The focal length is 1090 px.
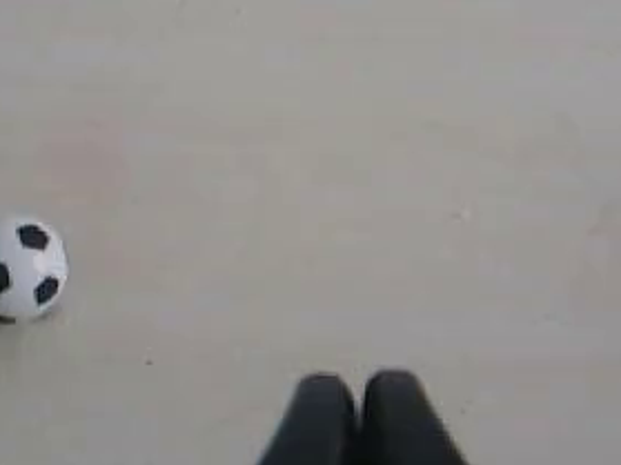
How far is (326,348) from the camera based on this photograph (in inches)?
14.73

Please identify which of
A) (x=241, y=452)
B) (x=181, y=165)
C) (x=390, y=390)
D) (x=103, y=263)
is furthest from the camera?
(x=181, y=165)

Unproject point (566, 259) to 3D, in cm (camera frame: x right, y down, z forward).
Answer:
(9.6, 1.0, 41.0)

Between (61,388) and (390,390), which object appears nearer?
(390,390)

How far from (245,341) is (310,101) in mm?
148

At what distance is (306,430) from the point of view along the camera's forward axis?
10.2 cm

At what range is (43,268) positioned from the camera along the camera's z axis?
367 mm

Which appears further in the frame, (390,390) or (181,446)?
(181,446)

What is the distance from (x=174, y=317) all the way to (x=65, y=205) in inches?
3.02

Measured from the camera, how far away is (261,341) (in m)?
0.377

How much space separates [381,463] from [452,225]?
0.332 m

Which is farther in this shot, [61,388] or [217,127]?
[217,127]

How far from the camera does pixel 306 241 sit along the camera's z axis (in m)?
0.416

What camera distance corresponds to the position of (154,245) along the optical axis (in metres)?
0.414

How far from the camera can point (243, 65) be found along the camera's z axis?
511 mm

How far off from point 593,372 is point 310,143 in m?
0.160

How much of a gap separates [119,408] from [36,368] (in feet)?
0.110

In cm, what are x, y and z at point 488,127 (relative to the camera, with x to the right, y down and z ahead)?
(7.8, -4.6, 47.5)

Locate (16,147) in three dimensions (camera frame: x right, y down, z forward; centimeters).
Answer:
(-12.1, -3.5, 45.9)

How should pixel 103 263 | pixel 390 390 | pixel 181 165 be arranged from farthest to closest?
1. pixel 181 165
2. pixel 103 263
3. pixel 390 390

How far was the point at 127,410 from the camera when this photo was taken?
13.96 inches

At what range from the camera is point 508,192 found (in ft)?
1.443

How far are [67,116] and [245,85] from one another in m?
0.080
